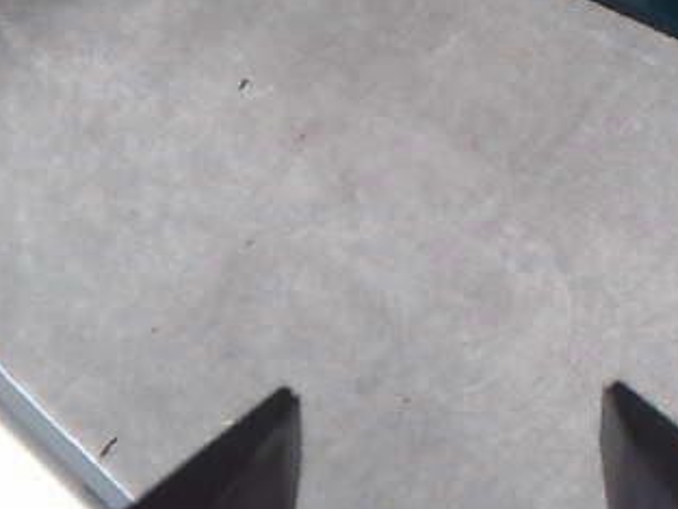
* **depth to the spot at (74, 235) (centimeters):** 43.2
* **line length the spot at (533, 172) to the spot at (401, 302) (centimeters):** 6.9
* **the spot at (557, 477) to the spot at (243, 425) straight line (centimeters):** 22.2
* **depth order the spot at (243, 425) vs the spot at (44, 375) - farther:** spot at (44, 375)
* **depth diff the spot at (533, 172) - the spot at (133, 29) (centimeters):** -11.2
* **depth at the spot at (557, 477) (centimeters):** 31.3
